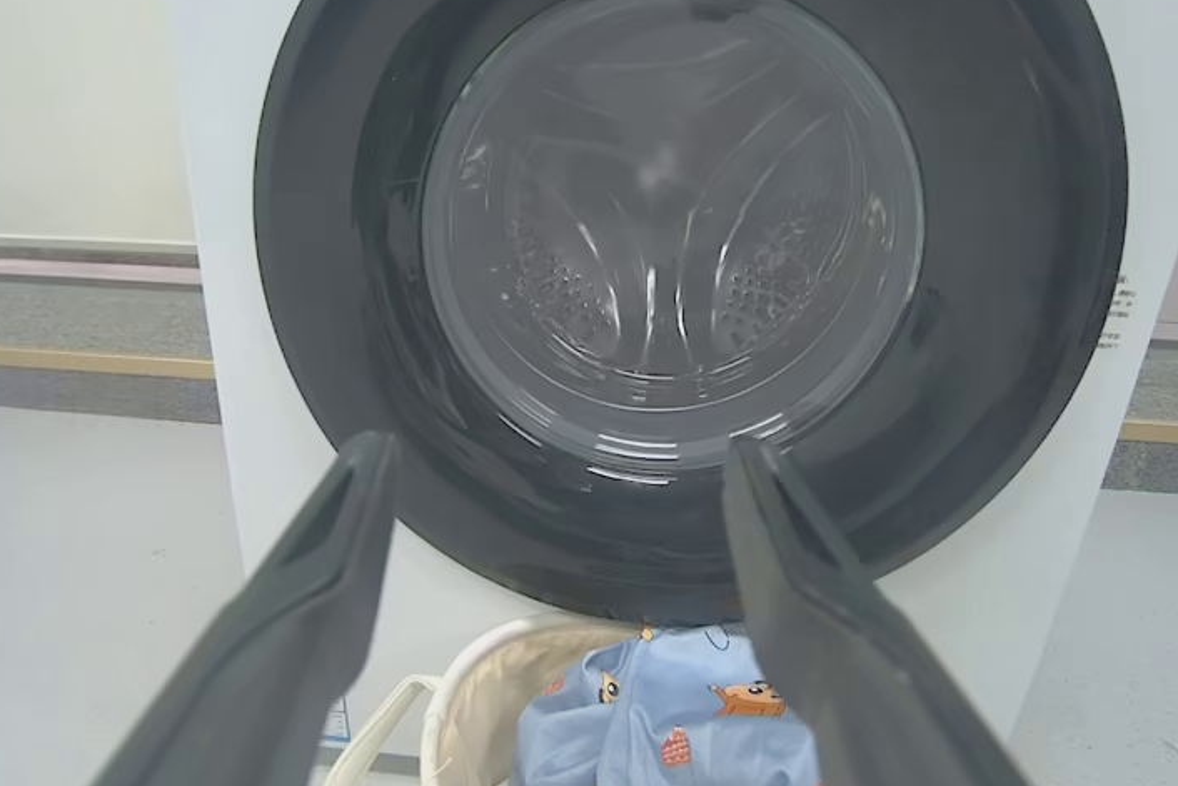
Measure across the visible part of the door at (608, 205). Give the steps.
Physical size ≈ 47.6 cm
Edges: (254, 205), (1125, 205)
Size in the image = 1125 - 254 = 871 px
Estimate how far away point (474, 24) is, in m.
0.45
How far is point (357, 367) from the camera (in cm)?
51.5
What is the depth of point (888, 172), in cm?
47.0
